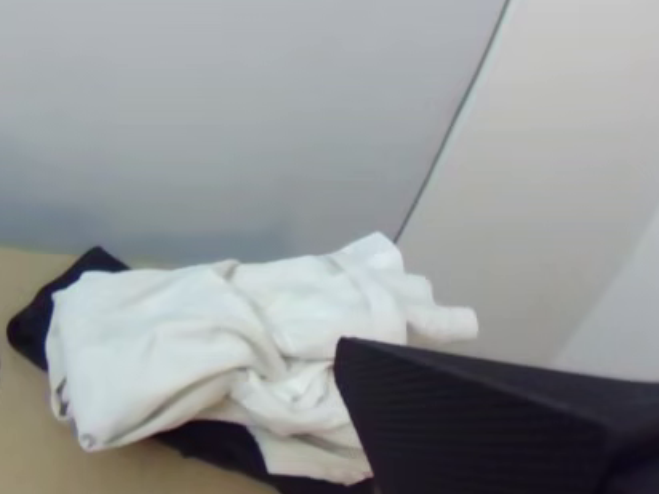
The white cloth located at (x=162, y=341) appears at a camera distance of 12.8 in.
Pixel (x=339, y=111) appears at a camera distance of 25.7 in.
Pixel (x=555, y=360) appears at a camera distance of 62.6 in.
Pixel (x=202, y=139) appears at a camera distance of 23.1 in.
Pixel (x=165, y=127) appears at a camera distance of 21.8 in.
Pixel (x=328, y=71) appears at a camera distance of 24.0 in.
